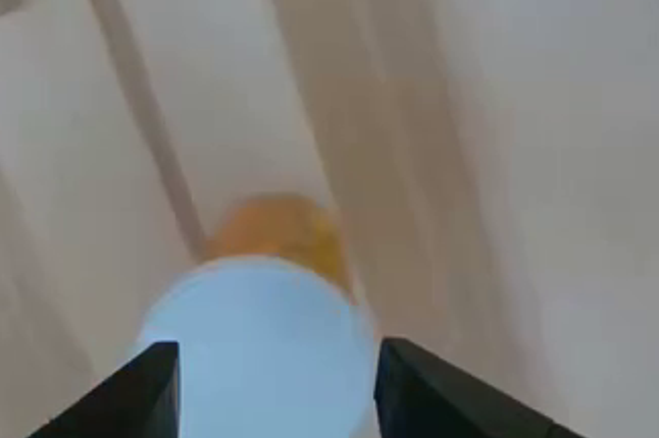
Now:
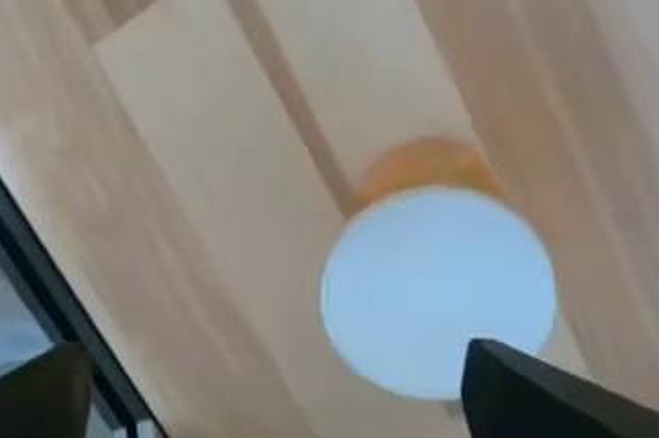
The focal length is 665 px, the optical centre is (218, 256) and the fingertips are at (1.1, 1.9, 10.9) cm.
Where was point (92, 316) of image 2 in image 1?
out of view
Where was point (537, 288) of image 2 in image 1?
[352, 380]
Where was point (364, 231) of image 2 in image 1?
[197, 289]
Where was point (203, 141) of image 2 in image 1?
[54, 157]
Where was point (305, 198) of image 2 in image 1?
[153, 232]
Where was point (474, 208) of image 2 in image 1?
[302, 288]
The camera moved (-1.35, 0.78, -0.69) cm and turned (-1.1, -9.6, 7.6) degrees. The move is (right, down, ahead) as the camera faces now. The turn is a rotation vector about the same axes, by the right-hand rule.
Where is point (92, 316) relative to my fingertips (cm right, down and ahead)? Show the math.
Same point in image 1: out of view, so can't triangulate
Depth by eye ≈ 23.7 cm
Right of the camera = (x − centre x) × depth ÷ focal length = (92 − 218) × 23.7 ÷ 665 = -4.5 cm
Down from the camera = (y − centre y) × depth ÷ focal length = (316 − 256) × 23.7 ÷ 665 = 2.1 cm
Offset = (right, down, depth) − fingertips = (-4.5, 2.1, 23.7) − (1.1, 1.9, 10.9) = (-5.6, 0.2, 12.8) cm
If I closed now, would that point be between the fingertips? no
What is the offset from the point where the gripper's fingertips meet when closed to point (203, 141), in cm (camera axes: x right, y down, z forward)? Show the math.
Same point in image 1: (54, 157)
Lens distortion: small
Corrected for the turn = (54, 157) rotated by (1.1, 9.6, -7.6) degrees = (156, 162)
Disparity in x = 156 − 203 = -47 px
Pixels from centre = 156 − 218 = -62 px
Depth = (focal length × move right − pixels from centre × move ahead) ÷ disparity = (665 × (-1.35) − (-62) × (-0.69)) ÷ (-47) = (-897.75 − 42.78) ÷ (-47) = -940.53 ÷ (-47) = 20.0 cm
Right of the camera = (x − centre x) × depth ÷ focal length = (203 − 218) × 20.0 ÷ 665 = -0.5 cm
Down from the camera = (y − centre y) × depth ÷ focal length = (141 − 256) × 20.0 ÷ 665 = -3.5 cm
Offset = (right, down, depth) − fingertips = (-0.5, -3.5, 20.0) − (1.1, 1.9, 10.9) = (-1.6, -5.4, 9.1) cm
If I closed now, would that point be between the fingertips? no
